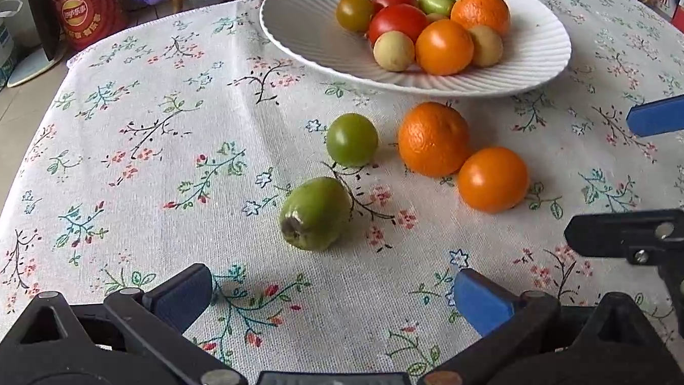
If the robot picked up the orange tomato at 492,181, would it need to carry it left or right to reach the white ribbed bowl at 298,14?
A. left
B. right
A. left
Going by the photo, to move the green fruit at 314,214 to where the orange tomato at 492,181 is, would you go right or left?
A. right
B. left
A. right
If the robot picked up the white ribbed bowl at 298,14 and carried it to the green fruit at 314,214, would that object end up farther from the camera or closer to it than where it started?
A. farther
B. closer
B. closer
Is the green fruit at 314,214 more than 40 mm wide from edge to edge?
A. Yes
B. No
B. No
Camera-relative depth: does the orange tomato at 492,181 move closer or farther to get to the white ribbed bowl at 298,14?
A. farther
B. closer
A. farther
Which way in the image, up or down, should the robot move the white ribbed bowl at 298,14 to put it at the orange tomato at 492,181?
A. up
B. down
B. down
